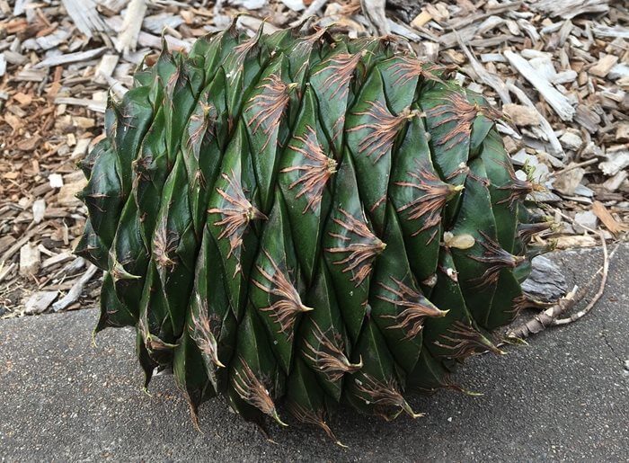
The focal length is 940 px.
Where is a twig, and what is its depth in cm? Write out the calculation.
Pixel: (567, 302)
Endpoints: (519, 338), (619, 245)
Span in the image = √((619 - 519)² + (338 - 245)²) = 137 px
True span ≈ 8.3 cm
Depth = focal length × true span / span in the image = 940 × 8.3 / 137 = 56.9 cm
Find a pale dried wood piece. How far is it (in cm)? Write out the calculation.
Pixel: (543, 122)
Endpoints: (509, 82), (563, 155)
Span in the image = √((563 - 509)² + (155 - 82)²) = 91 px
True span ≈ 6.9 cm
Depth = focal length × true span / span in the image = 940 × 6.9 / 91 = 71.3 cm
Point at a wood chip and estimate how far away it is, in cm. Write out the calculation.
Pixel: (542, 86)
Endpoints: (507, 50), (571, 120)
Span in the image = √((571 - 507)² + (120 - 50)²) = 95 px
True span ≈ 7.5 cm
Depth = focal length × true span / span in the image = 940 × 7.5 / 95 = 74.2 cm
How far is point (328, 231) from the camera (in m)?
0.452
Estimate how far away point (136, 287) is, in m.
0.475
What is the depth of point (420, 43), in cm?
76.7
